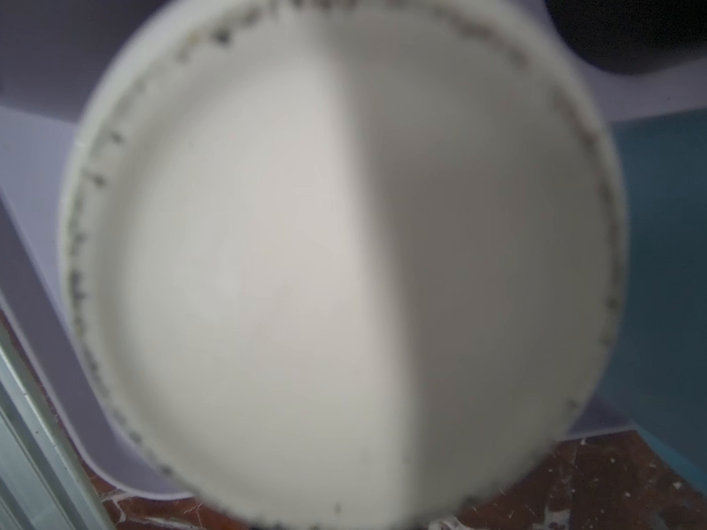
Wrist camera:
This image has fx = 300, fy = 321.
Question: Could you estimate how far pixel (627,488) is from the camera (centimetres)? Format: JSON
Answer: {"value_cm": 16.8}

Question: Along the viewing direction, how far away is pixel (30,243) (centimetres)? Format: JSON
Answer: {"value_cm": 11.0}

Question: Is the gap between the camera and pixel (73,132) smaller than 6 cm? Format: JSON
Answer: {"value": false}

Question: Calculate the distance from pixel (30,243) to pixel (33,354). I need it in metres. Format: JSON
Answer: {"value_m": 0.042}

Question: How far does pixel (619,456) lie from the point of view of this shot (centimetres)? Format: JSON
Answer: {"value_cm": 16.2}

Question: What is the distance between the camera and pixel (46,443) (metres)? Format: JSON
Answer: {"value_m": 0.139}

